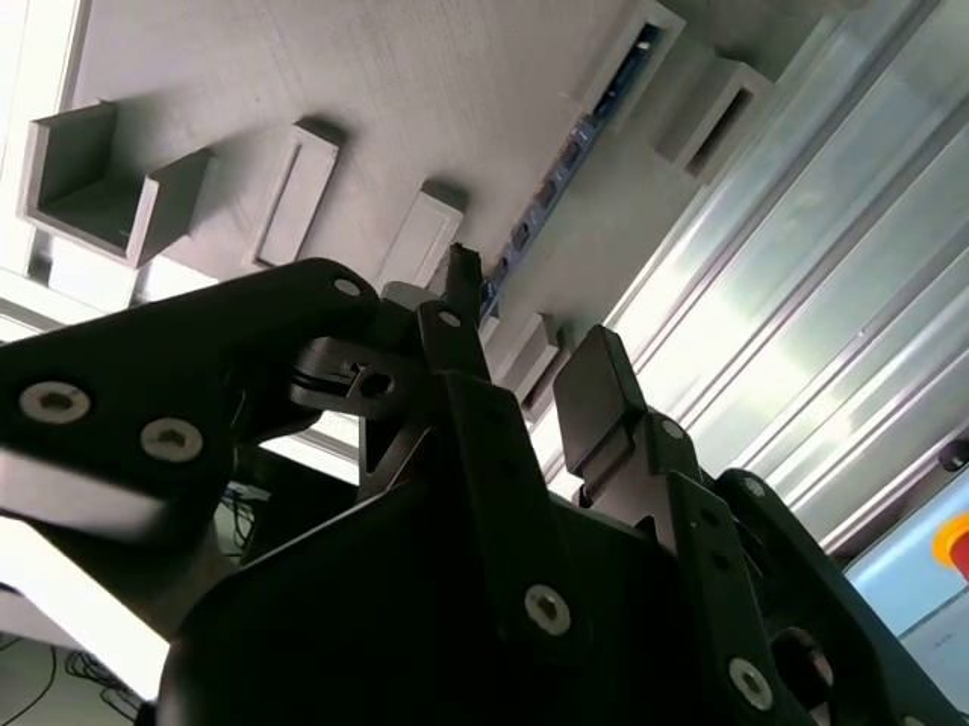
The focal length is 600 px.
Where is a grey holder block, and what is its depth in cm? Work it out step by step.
Pixel: (311, 152)
Edge pixels: (272, 188), (319, 206)
Size in pixels = sqrt((319 - 272)**2 + (206 - 188)**2) = 50 px
Actual size ~ 1.6 cm
Distance from the camera = focal length * actual size / size in pixels = 600 * 1.6 / 50 = 19.2 cm
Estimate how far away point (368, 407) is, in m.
0.109
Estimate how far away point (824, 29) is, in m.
0.197
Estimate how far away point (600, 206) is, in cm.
22.1
